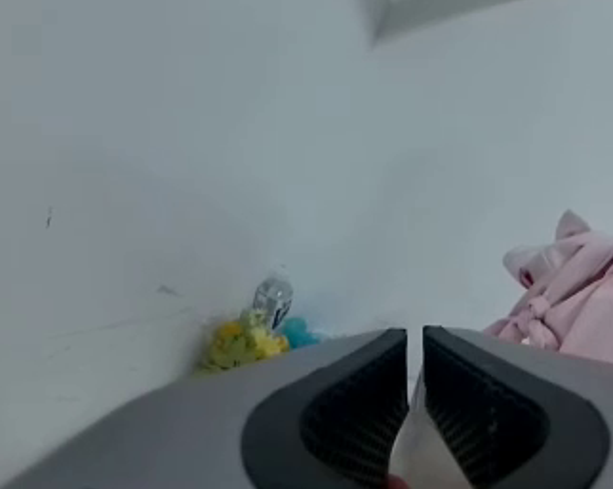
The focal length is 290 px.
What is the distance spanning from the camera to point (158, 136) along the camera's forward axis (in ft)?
1.058

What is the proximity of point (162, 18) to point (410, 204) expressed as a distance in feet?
1.897

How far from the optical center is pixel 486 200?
0.568 m

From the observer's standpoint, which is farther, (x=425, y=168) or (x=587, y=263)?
(x=425, y=168)

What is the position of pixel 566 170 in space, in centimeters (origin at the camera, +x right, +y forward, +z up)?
(60.3, 47.9, 15.3)

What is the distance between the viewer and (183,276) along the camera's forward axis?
0.447 m

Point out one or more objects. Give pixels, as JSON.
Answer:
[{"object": "pink clothes", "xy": [608, 290]}]

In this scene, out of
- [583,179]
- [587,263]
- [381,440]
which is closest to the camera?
[381,440]

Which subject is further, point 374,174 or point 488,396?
point 374,174

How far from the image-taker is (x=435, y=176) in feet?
2.004

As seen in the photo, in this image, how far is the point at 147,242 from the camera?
371 mm

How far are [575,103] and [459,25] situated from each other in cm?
38.7

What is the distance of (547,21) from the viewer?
1.429 ft

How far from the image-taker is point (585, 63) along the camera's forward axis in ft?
1.346

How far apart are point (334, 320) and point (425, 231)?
0.314m

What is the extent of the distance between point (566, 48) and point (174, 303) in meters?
1.036

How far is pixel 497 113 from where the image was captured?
1.747 feet

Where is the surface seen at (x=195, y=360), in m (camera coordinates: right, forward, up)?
(-0.194, 0.515, -0.198)
